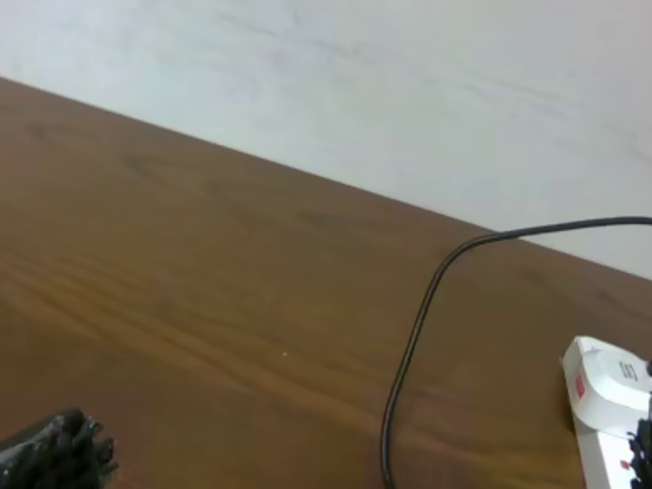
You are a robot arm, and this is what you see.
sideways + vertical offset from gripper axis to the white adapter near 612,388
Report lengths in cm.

15.0 right, 13.6 down

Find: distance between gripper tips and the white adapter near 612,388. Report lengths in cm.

28.0

